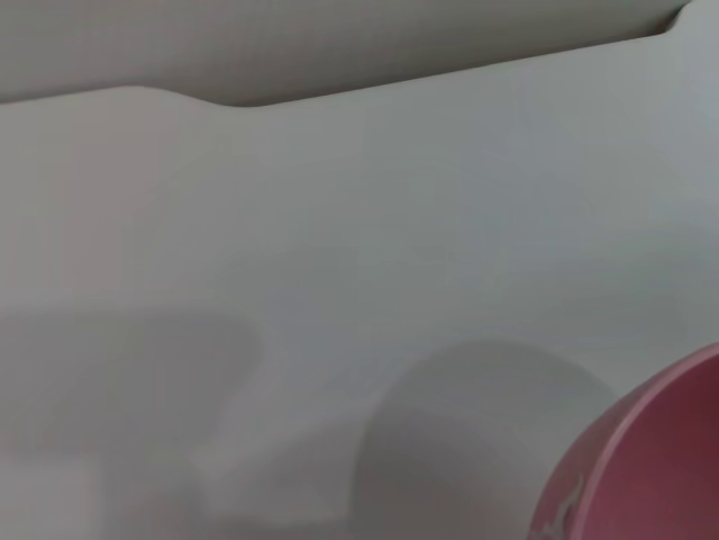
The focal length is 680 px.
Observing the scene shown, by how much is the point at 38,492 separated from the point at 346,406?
114 mm

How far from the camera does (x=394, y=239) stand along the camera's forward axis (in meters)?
0.324

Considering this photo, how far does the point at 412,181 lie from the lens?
345 millimetres

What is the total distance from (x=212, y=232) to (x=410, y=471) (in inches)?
5.14

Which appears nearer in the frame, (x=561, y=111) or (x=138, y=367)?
(x=138, y=367)

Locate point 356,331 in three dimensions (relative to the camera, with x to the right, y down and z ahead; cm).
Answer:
(0.2, 2.5, 29.4)

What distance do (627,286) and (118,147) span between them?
0.837 ft

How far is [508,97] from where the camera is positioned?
396 mm

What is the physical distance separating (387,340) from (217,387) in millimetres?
75

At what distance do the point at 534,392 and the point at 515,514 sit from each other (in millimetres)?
55

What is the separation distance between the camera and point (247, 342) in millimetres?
278

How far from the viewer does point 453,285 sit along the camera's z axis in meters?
0.320

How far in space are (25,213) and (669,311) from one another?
304 millimetres

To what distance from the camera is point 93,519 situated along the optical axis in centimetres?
23.2

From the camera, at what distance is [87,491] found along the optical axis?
0.775 ft

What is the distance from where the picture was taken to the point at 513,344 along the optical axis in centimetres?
31.3

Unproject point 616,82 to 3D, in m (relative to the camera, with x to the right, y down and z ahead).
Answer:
(0.164, -0.118, 0.430)

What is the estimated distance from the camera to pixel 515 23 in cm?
40.8

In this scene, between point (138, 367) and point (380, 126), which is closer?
point (138, 367)

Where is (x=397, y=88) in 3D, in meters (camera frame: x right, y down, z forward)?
(0.025, -0.101, 0.375)
